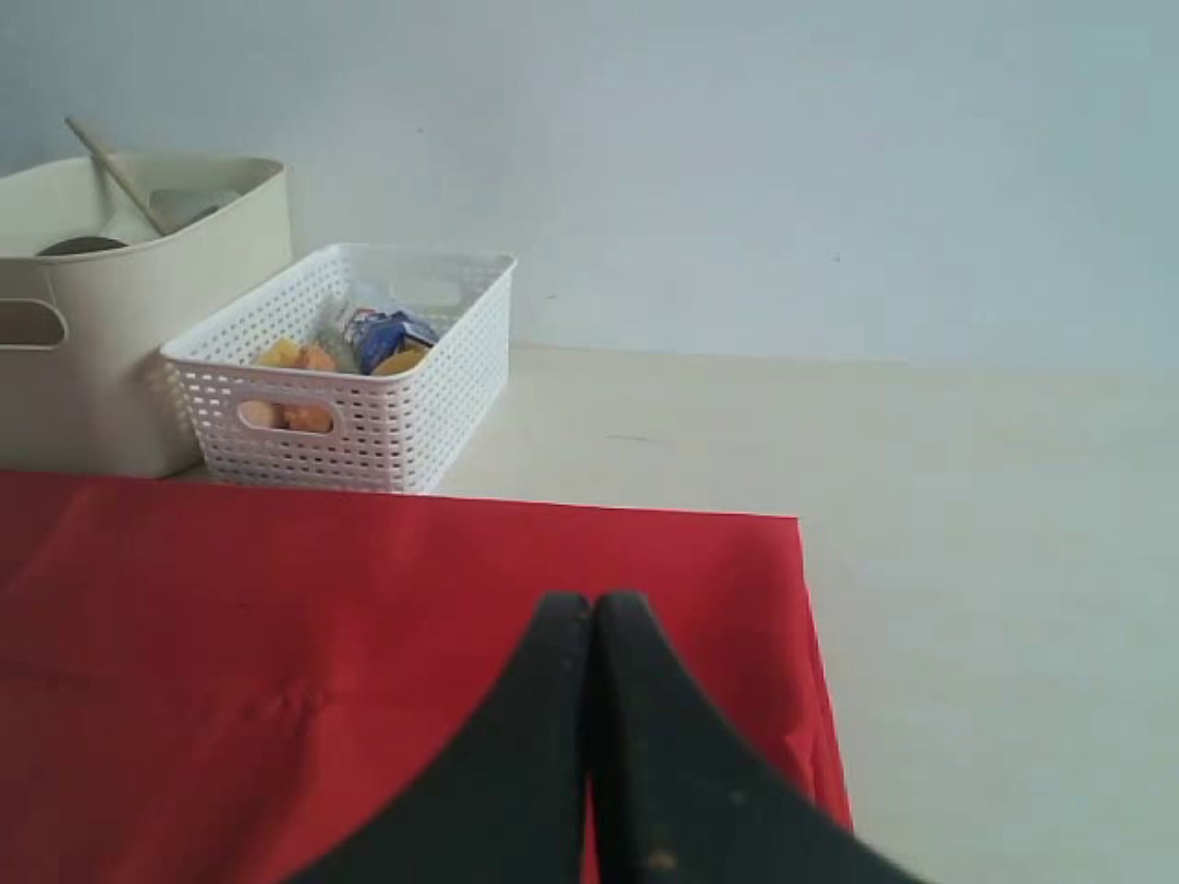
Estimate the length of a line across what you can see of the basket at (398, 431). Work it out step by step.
Real size ≈ 22.5 cm
Edges: (164, 356), (506, 376)
Size in pixels = √((506 - 164)² + (376 - 356)²) = 343 px
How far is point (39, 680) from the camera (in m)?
0.381
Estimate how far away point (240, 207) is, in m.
0.571
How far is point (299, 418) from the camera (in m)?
0.497
